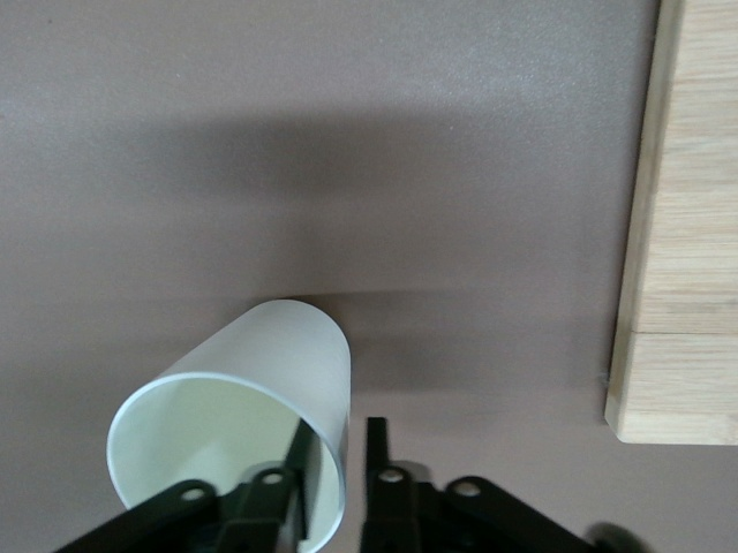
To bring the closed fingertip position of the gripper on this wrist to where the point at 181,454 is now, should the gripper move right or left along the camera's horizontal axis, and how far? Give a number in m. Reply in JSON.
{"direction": "left", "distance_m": 0.060}

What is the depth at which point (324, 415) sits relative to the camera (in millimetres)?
134

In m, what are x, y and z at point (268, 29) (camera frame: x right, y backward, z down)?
(-0.039, -0.165, -0.093)

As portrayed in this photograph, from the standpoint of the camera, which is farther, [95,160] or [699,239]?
[95,160]

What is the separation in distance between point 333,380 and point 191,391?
61mm

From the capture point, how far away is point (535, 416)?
0.691 ft

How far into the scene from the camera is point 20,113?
18.3 cm

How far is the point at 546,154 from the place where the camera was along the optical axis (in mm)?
171

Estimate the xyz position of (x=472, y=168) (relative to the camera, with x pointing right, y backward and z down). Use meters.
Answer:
(0.040, -0.175, -0.043)

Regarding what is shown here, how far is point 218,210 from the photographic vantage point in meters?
0.19

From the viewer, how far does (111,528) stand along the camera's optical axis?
9.8 cm

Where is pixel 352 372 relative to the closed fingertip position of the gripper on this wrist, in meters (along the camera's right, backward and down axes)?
(0.002, -0.047, -0.015)

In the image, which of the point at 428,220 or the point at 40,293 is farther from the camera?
the point at 40,293

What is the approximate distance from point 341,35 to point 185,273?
0.395 feet

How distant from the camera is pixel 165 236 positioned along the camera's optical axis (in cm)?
19.6

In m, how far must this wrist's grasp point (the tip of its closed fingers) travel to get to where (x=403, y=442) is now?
0.07

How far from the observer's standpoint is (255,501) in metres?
0.11

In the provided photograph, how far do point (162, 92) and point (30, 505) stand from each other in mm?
251

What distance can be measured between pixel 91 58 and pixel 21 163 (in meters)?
0.06

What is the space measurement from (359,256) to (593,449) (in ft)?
0.48

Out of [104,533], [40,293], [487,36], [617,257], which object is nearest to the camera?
[104,533]

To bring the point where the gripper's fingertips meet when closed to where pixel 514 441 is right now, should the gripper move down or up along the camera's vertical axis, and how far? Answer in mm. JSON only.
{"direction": "down", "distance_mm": 20}

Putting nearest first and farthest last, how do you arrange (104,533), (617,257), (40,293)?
(104,533), (617,257), (40,293)

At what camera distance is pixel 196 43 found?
168mm

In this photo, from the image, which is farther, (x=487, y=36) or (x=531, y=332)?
(x=531, y=332)

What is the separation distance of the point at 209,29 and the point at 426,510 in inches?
7.00

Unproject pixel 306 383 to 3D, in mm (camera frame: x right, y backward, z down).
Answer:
(-20, -140, 33)
